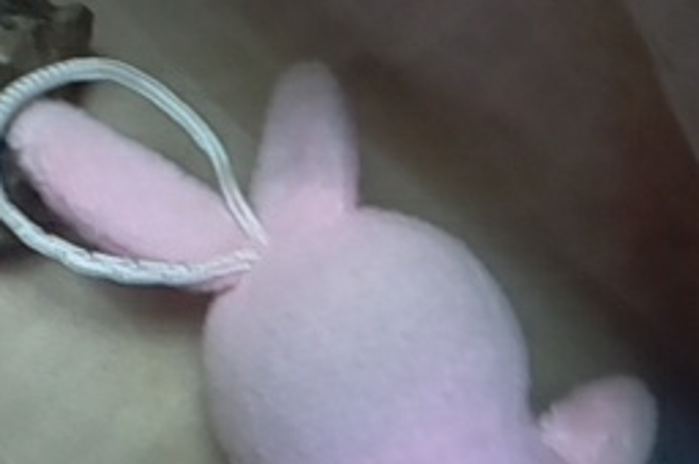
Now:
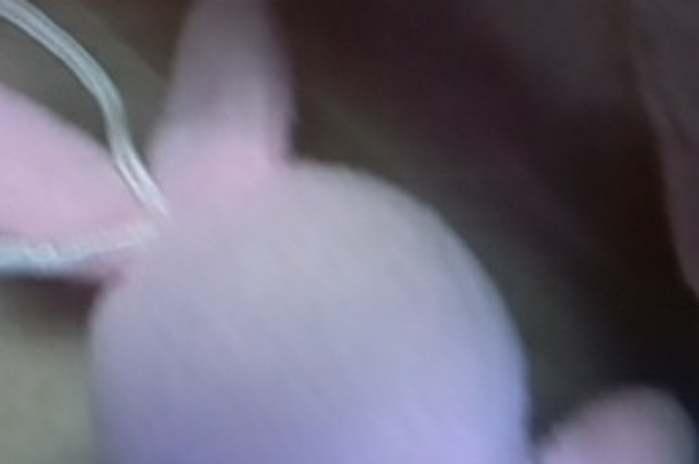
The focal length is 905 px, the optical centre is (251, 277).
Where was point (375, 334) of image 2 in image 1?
[422, 331]
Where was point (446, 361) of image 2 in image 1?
[472, 351]
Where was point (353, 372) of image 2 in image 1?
[406, 358]
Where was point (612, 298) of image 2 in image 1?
[600, 308]
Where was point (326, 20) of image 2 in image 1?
[375, 87]
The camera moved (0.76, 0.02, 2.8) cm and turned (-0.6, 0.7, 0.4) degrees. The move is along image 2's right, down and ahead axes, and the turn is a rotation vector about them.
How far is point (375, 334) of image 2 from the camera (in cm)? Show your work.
In image 1: (422, 331)
Lens distortion: small
Without the rotation = (422, 331) rotated by (0.6, -0.7, -0.4) degrees = (411, 320)
Shift in x = 411 - 375 = 36 px
Pixels from centre = 411 - 251 = 160 px
Depth = (focal length * move right - pixels from centre * move ahead) / shift = (905 * 0.76 - 160 * 2.8) / 36 = (687.8 - 448) / 36 = 239.8 / 36 = 6.7 cm
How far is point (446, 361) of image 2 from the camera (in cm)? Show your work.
In image 1: (472, 351)
Lens distortion: small
Without the rotation = (472, 351) rotated by (0.6, -0.7, -0.4) degrees = (461, 340)
Shift in y = 340 - 361 = -21 px
Pixels from centre = 340 - 277 = 63 px
Depth = (focal length * move down - pixels from centre * move ahead) / shift = (905 * 0.02 - 63 * 2.8) / (-21) = (18.1 - 176.4) / (-21) = -158.3 / (-21) = 7.5 cm
